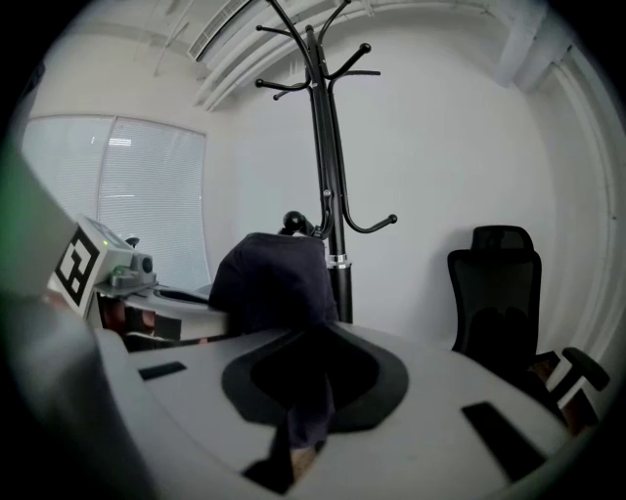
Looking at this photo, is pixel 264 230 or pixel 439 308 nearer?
pixel 439 308

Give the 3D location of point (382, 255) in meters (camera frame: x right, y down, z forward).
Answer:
(0.385, 0.043, 0.807)

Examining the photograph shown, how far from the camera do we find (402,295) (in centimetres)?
77.1

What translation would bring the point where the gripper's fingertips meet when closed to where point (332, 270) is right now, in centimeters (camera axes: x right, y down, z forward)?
(3.7, -1.2, 16.4)

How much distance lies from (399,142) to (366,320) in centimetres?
112.0

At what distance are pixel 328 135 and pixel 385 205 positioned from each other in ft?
2.118

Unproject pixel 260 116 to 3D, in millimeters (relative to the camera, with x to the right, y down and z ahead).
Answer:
(-570, -1356, 1169)

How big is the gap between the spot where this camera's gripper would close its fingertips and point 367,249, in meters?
0.805

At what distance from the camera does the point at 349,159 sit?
0.822m

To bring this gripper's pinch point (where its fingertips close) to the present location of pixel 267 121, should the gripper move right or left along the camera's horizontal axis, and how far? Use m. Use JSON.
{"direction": "left", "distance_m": 0.461}

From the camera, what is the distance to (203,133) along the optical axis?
1.261 metres

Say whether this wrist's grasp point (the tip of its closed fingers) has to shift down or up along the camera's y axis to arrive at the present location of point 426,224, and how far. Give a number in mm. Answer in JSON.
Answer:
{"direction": "up", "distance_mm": 180}

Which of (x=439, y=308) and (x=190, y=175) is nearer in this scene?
(x=439, y=308)

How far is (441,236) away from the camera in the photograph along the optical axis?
63.8 cm

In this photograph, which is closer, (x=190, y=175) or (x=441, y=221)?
(x=441, y=221)

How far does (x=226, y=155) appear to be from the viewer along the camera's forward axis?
4.843 feet

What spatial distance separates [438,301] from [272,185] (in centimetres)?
142.7

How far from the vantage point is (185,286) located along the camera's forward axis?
1225 mm

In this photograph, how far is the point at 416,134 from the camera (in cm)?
60.8

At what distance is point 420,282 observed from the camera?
0.718 metres

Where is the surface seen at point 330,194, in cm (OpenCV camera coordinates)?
(2.4, -8.9, 23.8)

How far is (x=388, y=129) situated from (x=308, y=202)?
2.277ft

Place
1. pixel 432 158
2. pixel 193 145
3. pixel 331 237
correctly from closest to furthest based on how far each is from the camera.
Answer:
1. pixel 331 237
2. pixel 432 158
3. pixel 193 145

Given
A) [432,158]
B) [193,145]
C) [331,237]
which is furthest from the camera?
[193,145]

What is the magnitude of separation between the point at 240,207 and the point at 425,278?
164.3 centimetres

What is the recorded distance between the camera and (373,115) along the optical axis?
700 millimetres

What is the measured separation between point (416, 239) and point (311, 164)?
0.826 meters
